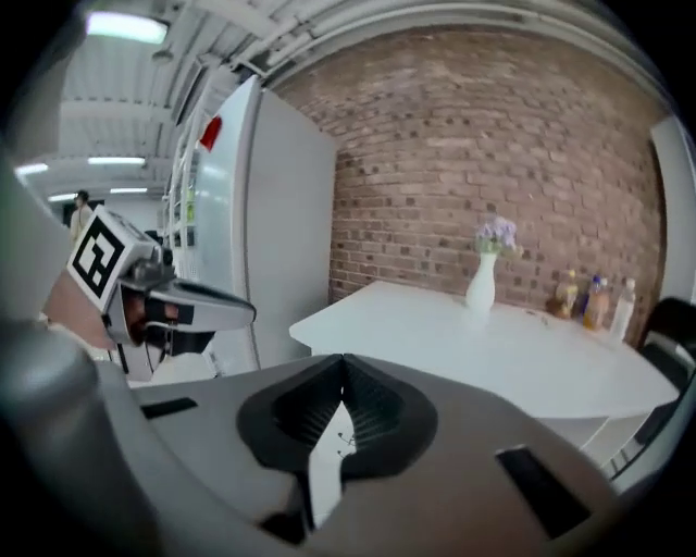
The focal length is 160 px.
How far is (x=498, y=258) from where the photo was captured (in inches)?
21.95

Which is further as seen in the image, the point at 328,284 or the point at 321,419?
the point at 328,284

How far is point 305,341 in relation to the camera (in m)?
0.324

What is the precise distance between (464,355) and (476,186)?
69.1cm

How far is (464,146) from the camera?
1.741 feet

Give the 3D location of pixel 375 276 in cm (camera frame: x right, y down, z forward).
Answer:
(15.5, 0.9, 86.3)

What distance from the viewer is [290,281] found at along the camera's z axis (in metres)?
0.681

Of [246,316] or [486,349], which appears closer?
[246,316]

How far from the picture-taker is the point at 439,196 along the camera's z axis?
64.1 centimetres

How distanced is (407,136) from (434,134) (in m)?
0.134

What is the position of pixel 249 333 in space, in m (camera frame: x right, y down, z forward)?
(-0.350, 0.210, 0.525)

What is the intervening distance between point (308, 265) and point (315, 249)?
0.093 metres

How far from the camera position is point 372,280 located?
2.874 feet

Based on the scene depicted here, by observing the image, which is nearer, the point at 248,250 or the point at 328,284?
the point at 248,250

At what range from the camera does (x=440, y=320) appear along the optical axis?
43.9 centimetres

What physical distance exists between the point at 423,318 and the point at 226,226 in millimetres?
655

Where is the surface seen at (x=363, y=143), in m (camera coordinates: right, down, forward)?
(0.095, -0.728, 0.761)

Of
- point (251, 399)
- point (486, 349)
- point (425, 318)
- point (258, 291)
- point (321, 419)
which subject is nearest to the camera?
point (251, 399)

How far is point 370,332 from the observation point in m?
0.374

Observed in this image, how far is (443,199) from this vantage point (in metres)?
0.637

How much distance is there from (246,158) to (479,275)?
863 mm

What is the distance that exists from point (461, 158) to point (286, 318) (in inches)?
41.82

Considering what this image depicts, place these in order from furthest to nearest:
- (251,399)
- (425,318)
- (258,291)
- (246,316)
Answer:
(258,291), (425,318), (246,316), (251,399)
